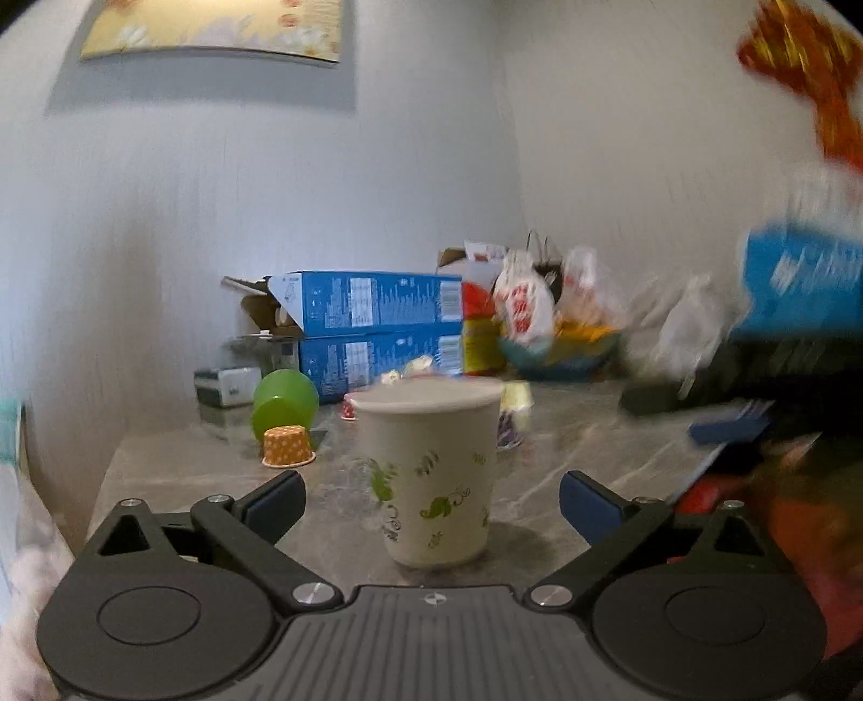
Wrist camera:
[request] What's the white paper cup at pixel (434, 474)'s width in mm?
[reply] 56
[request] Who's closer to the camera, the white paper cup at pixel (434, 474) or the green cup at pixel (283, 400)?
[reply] white paper cup
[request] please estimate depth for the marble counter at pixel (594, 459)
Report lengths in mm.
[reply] 302
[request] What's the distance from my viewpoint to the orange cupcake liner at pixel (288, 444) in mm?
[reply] 328
